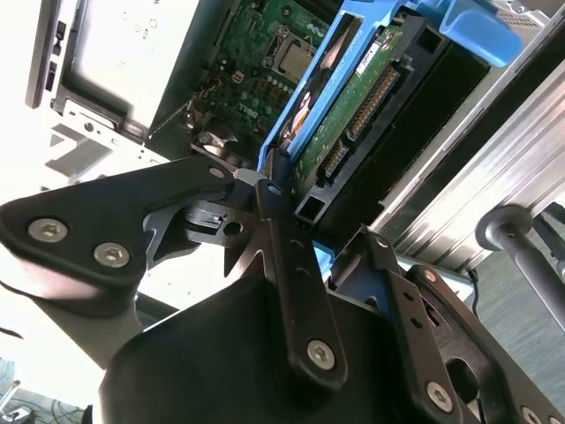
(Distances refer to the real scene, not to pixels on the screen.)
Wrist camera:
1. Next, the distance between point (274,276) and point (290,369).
Looks like 2.3cm.
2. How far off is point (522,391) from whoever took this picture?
Somewhere near 8.8cm.
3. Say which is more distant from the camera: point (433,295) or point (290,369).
My answer is point (433,295).
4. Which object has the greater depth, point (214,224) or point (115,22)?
That would be point (115,22).
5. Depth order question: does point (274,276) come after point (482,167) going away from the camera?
no
